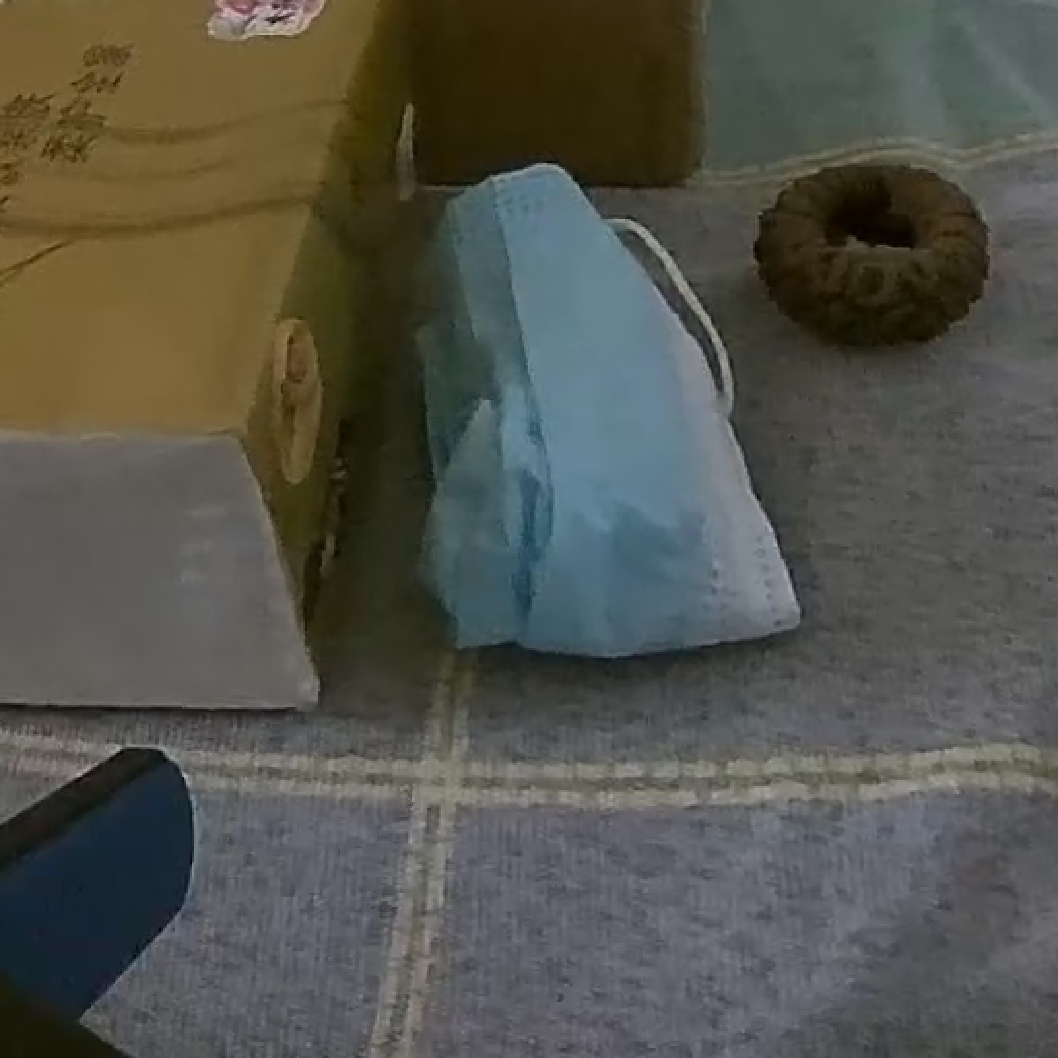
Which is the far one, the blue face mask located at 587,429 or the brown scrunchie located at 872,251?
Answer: the brown scrunchie
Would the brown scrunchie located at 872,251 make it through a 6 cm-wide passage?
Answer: yes
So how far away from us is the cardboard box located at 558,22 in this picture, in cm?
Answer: around 27.8 cm
